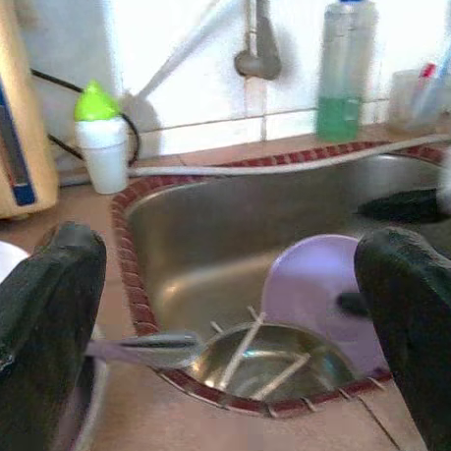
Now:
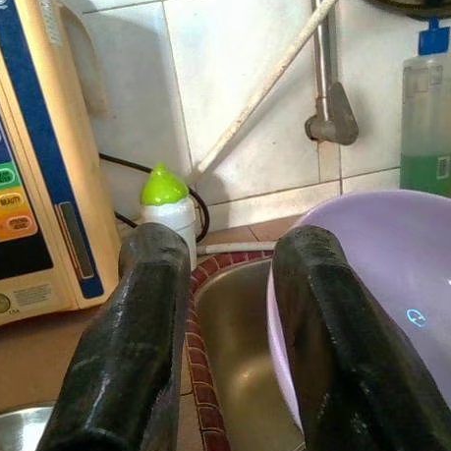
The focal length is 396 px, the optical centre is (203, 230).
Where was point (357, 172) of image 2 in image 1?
[279, 110]
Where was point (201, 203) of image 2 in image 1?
[133, 129]
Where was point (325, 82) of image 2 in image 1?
[255, 16]
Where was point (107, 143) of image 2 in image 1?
[39, 58]
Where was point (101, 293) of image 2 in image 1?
[35, 201]
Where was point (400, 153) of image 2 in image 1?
[318, 96]
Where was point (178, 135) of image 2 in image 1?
[111, 56]
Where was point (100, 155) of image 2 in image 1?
[32, 70]
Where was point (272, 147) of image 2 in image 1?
[203, 79]
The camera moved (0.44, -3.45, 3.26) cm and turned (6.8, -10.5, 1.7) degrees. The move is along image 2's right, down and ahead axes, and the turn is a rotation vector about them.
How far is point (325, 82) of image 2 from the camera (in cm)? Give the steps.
Same point in image 1: (255, 16)
Lens distortion: small
Without the rotation = (255, 16) rotated by (-6.8, 10.5, -1.7) degrees = (321, 64)
Shift in y = 64 - 82 = -18 px
Pixels from centre = 64 - 230 = -166 px
Depth = (focal length * move down - pixels from centre * move ahead) / shift = (396 * (-3.45) - (-166) * 3.26) / (-18) = (-1366.2 - (-541.16)) / (-18) = -825.04 / (-18) = 45.8 cm
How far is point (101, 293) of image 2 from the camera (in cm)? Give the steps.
Same point in image 1: (35, 201)
Lens distortion: small
Without the rotation = (35, 201) rotated by (-6.8, 10.5, -1.7) degrees = (115, 252)
Shift in y = 252 - 293 = -41 px
Pixels from centre = 252 - 230 = 22 px
Depth = (focal length * move down - pixels from centre * move ahead) / shift = (396 * (-3.45) - 22 * 3.26) / (-41) = (-1366.2 - 71.72) / (-41) = -1437.92 / (-41) = 35.1 cm
